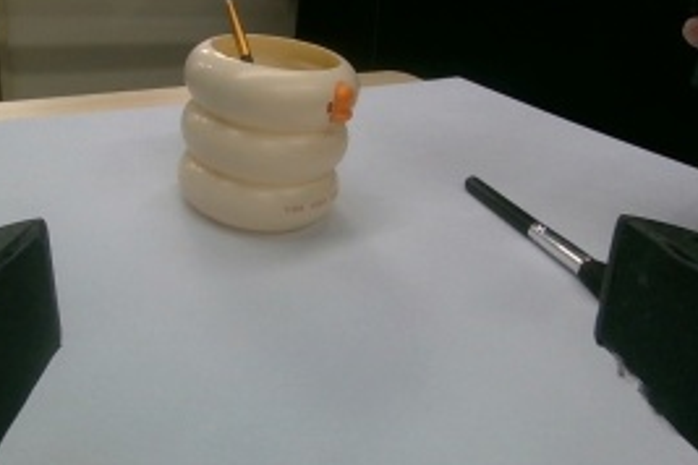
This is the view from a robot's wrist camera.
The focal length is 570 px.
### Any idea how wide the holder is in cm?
9.4 cm

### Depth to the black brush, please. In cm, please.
37.2 cm

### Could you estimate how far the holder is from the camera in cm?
30.8 cm

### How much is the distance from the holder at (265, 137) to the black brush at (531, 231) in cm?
19.4 cm

